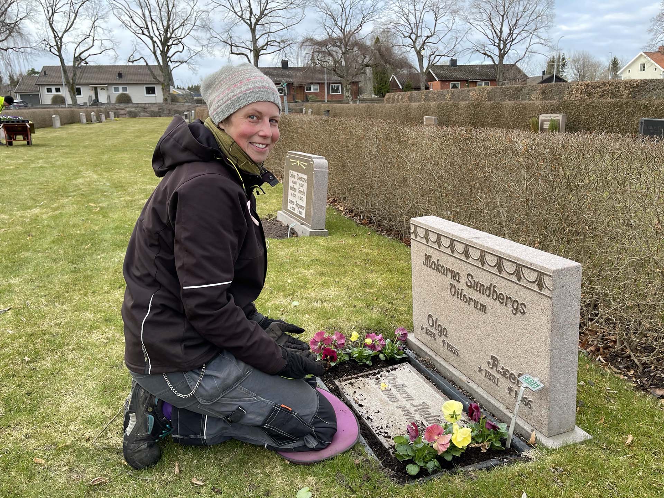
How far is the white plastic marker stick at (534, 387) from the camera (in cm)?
243.9
